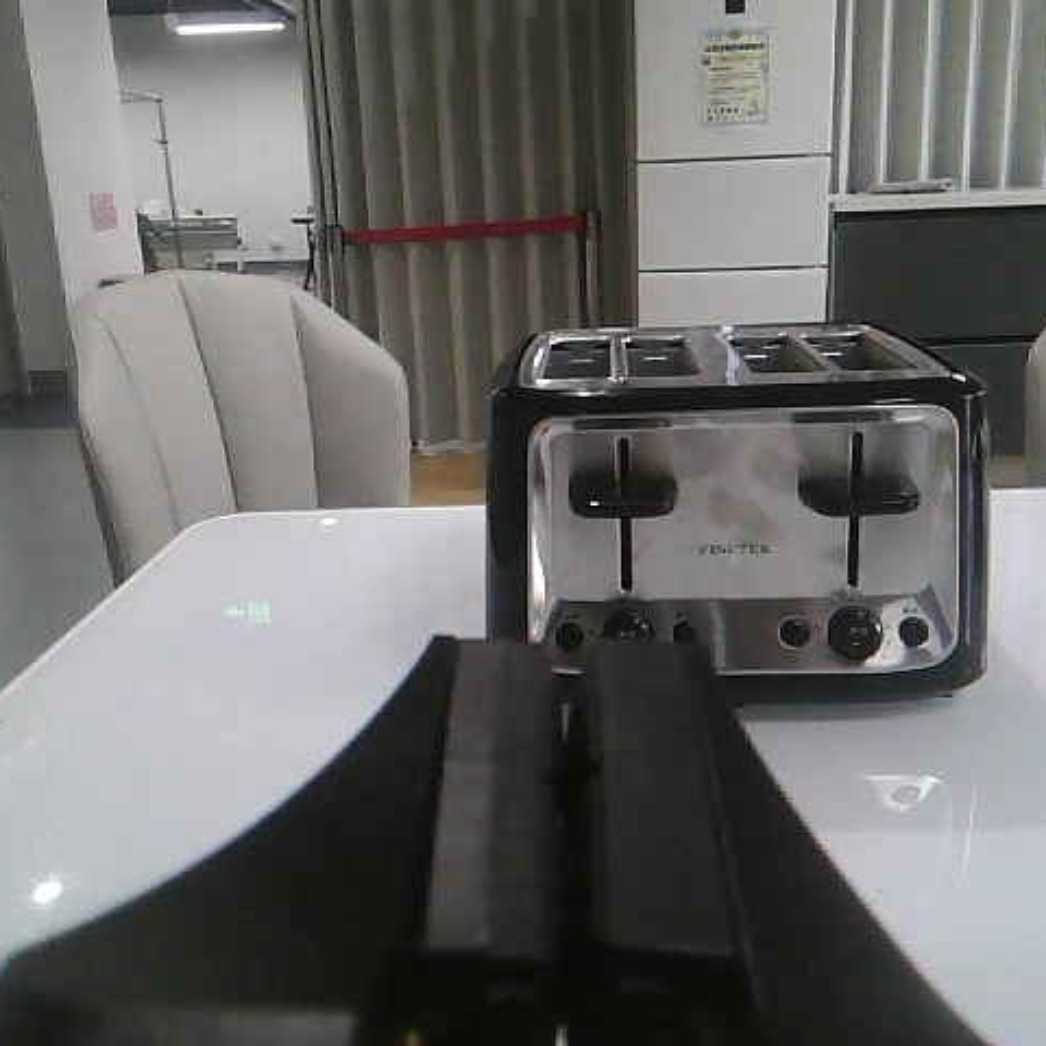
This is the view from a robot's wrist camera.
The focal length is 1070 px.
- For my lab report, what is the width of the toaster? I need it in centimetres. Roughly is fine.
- ~25 centimeters
